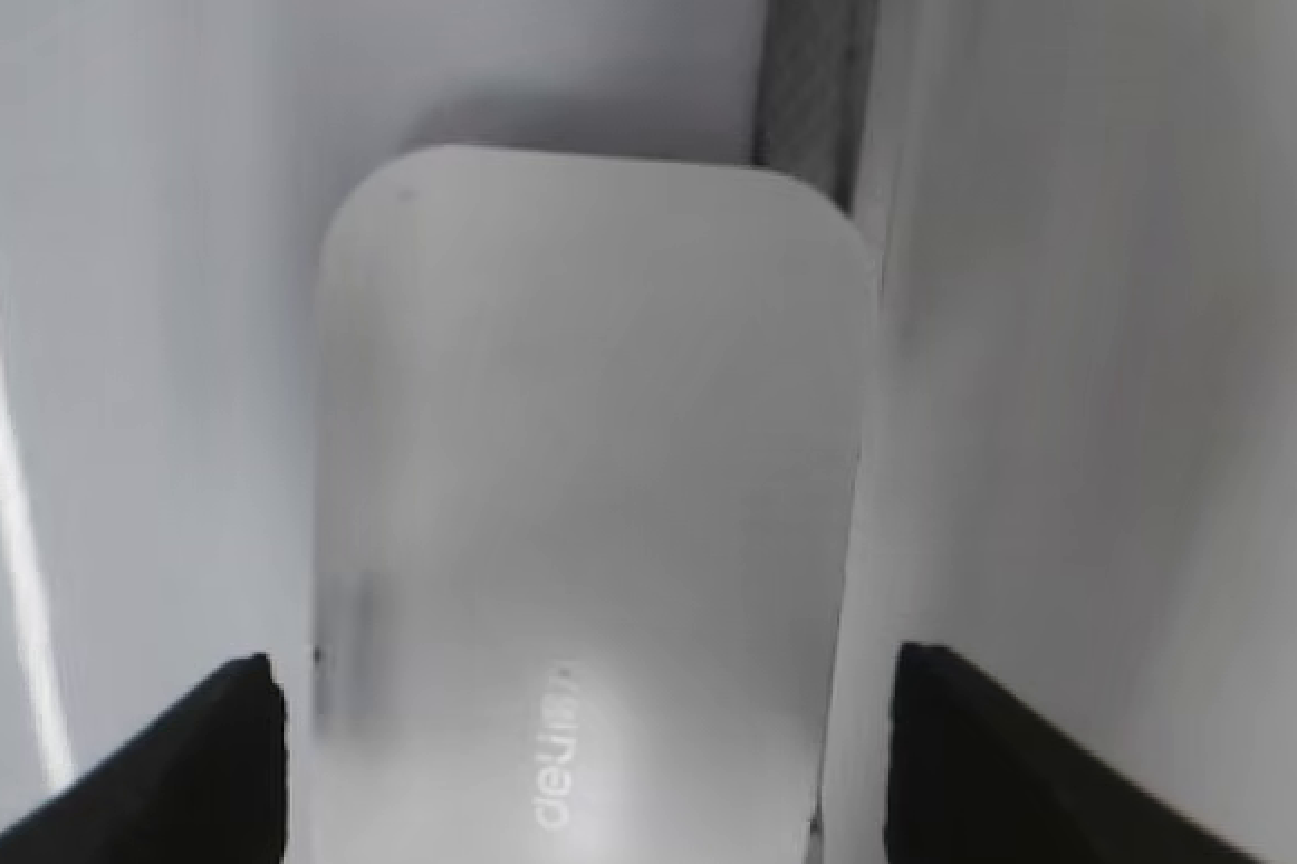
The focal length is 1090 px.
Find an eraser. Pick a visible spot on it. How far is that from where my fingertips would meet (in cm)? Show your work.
Where the fingertips would meet: pixel (581, 724), depth ≈ 12.1 cm
Eraser: pixel (588, 606), depth ≈ 13.6 cm
Ahead = object depth − fingertip depth = 13.6 − 12.1 = 1.5 cm
Right of the fingertips ≈ 0.1 cm
Down from the fingertips ≈ -1.2 cm
Straight-line distance = √(ahead² + right² + down²) = √(1.5² + 0.1² + (-1.2)²) = 1.9 cm
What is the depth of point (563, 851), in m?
0.143
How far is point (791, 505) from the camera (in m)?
0.131
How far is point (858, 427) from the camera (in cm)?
12.8
